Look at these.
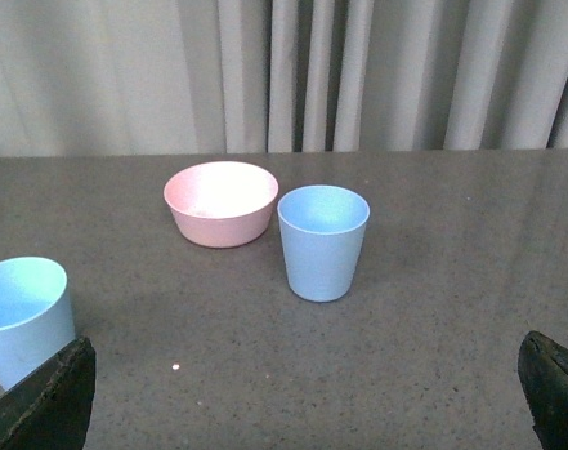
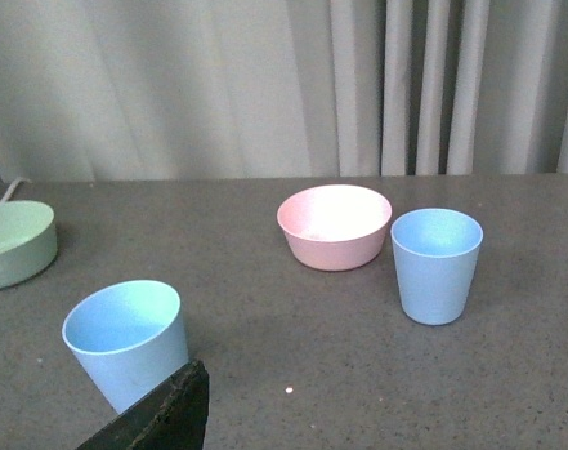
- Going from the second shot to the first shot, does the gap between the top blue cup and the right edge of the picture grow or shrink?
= grow
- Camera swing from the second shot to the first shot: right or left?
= right
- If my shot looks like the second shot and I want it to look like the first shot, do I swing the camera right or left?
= right
